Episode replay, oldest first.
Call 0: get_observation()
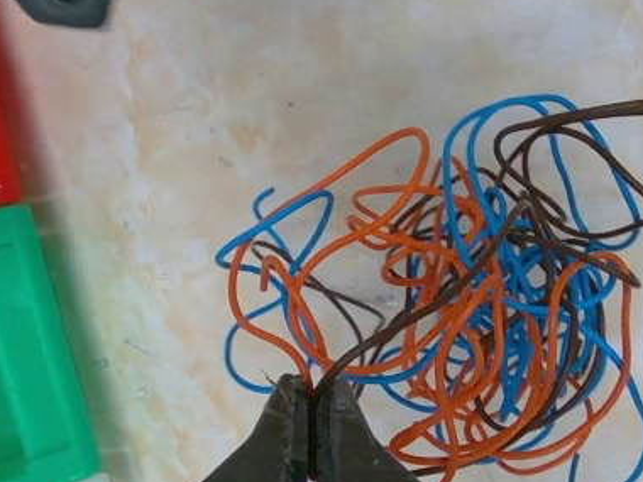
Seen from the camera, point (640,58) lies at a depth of 9.1 inches.
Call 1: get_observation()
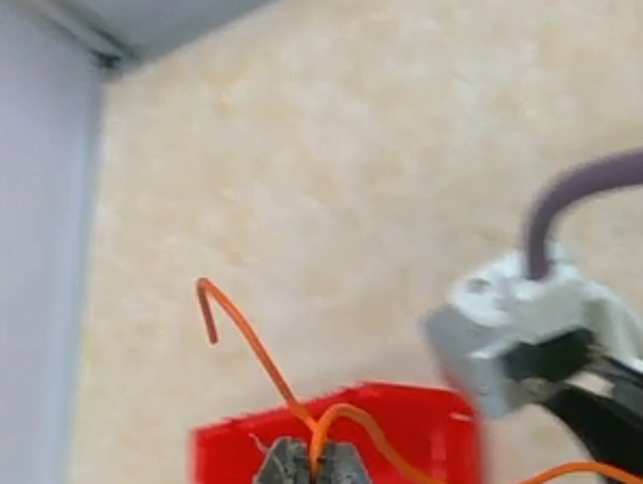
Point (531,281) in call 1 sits 10.6 inches from the camera.
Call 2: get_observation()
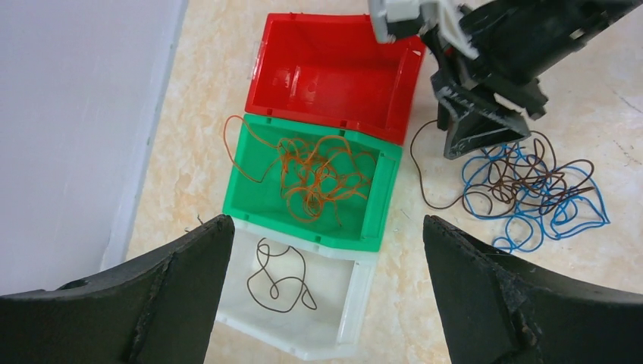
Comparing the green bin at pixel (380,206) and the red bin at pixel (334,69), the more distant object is the red bin.
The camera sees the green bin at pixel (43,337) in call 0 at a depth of 11.9 inches.
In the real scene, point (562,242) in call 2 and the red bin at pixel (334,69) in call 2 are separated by 12.9 inches, point to point.
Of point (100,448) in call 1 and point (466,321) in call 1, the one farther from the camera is point (100,448) in call 1.
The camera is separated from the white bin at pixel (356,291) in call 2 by 14.2 inches.
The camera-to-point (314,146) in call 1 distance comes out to 29.6 inches.
